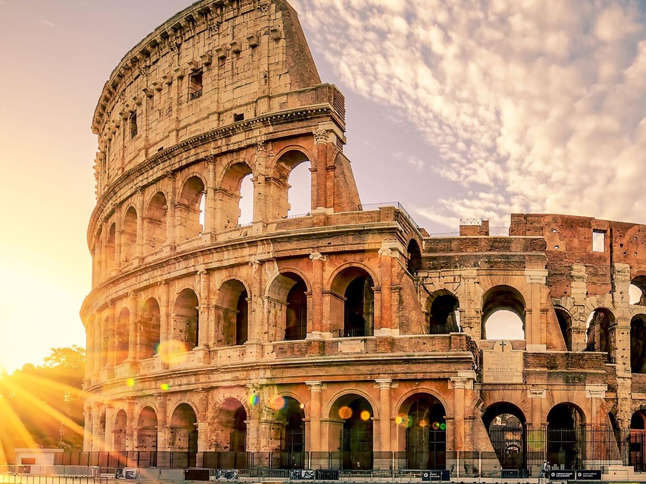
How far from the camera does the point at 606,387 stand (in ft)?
111

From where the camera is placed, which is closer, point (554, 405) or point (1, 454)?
point (554, 405)

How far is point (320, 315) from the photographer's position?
29.3 metres

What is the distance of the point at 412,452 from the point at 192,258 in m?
10.5

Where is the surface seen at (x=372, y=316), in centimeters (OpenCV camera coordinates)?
(172, 261, 3095)

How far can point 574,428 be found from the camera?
33.9m

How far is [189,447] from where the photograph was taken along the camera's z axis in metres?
32.8

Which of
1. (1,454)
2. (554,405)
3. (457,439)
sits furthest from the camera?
(1,454)

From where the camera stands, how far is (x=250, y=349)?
30033 mm

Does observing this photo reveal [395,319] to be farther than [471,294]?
No

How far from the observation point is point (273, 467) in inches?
1122

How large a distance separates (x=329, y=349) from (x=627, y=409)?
1526 cm

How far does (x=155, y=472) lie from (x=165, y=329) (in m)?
5.49

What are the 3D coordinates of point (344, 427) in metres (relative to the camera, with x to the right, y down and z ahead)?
(0.72, 6.32, 30.31)

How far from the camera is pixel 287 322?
107 feet

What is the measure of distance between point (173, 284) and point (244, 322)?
302 centimetres

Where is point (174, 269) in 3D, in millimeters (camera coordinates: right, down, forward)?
(-5549, 1011, 33224)

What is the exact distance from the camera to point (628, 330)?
38.0 meters

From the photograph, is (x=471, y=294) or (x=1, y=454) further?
(x=1, y=454)

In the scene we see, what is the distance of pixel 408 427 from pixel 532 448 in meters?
4.84

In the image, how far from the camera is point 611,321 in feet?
126

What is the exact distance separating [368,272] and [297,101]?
679 centimetres

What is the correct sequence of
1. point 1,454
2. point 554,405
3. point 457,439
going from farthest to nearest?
point 1,454 > point 554,405 > point 457,439
